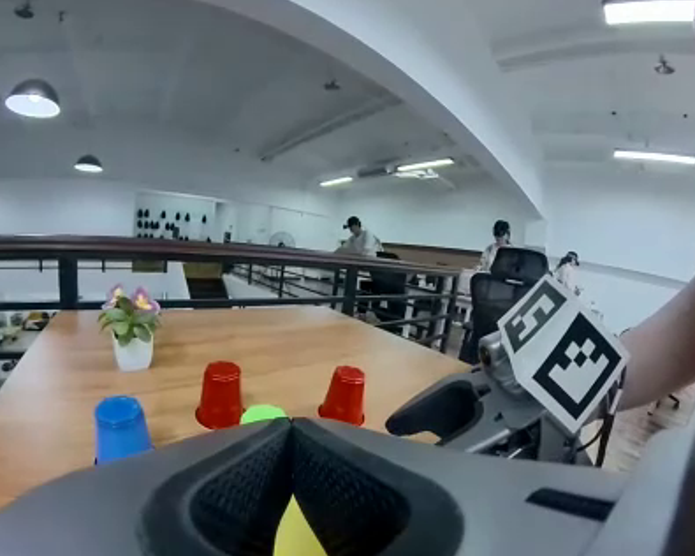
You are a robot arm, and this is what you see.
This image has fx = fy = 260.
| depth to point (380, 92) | 3.22m. |
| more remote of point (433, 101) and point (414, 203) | Point (414, 203). |
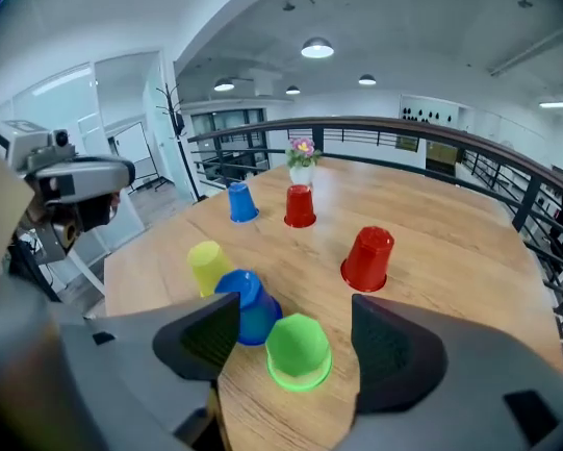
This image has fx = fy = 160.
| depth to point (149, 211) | 2.39m. |
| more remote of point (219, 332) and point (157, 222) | Point (157, 222). |
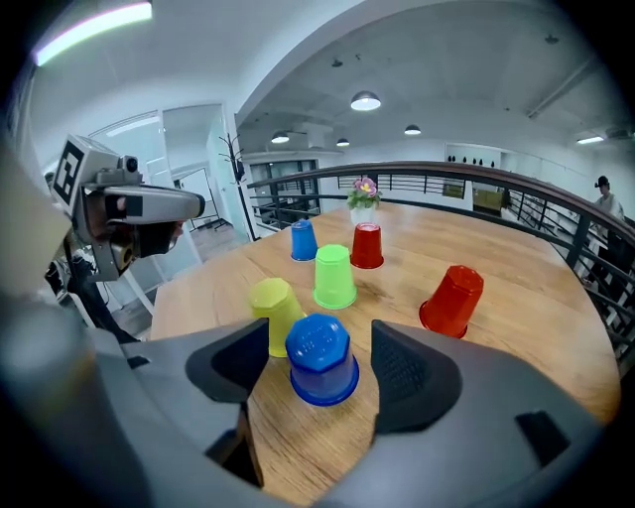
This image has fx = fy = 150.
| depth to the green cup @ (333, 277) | 0.20m. |
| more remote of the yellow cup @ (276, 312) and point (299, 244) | Point (299, 244). |
